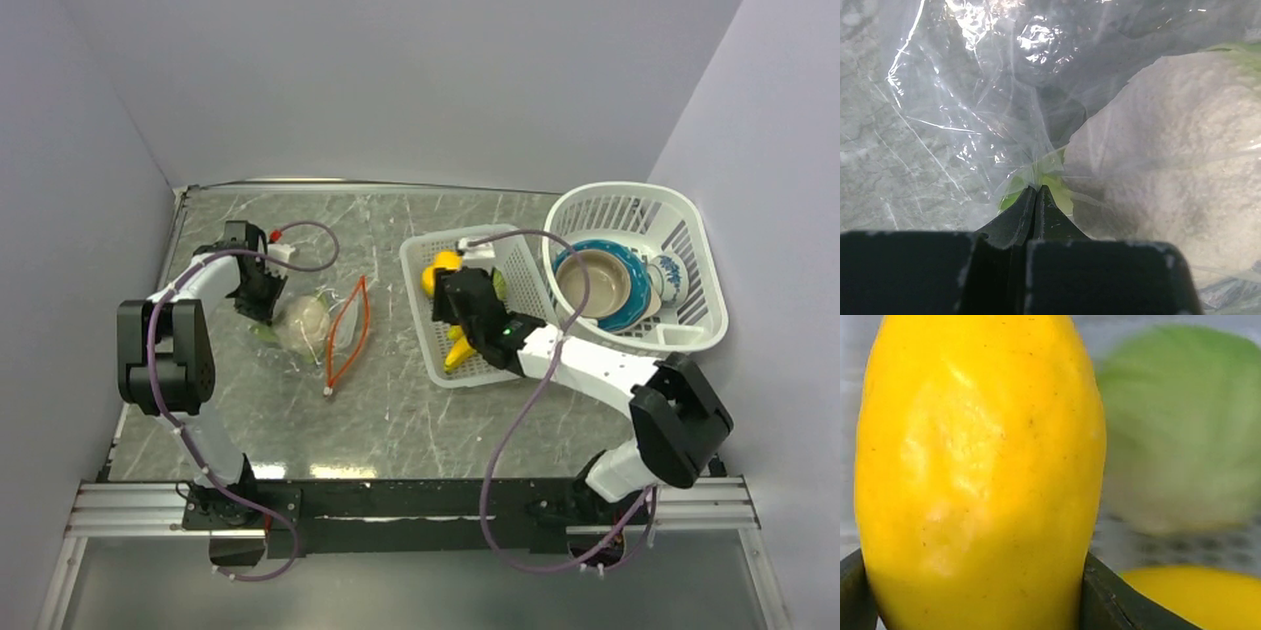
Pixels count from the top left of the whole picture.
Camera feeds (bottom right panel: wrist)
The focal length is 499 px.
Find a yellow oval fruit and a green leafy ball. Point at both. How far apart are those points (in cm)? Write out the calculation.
Yellow oval fruit: at (981, 477), depth: about 10.0 cm
Green leafy ball: at (1197, 427), depth: about 20.8 cm
Offset in the image plane: about 9.2 cm
Depth offset = 20.8 - 10.0 = 10.8 cm
Distance = sqrt(offset in the image plane^2 + depth offset^2) = sqrt(9.2^2 + 10.8^2) = 14.2 cm
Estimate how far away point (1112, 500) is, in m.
0.237
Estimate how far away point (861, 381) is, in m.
0.216
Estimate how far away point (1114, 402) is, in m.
0.226
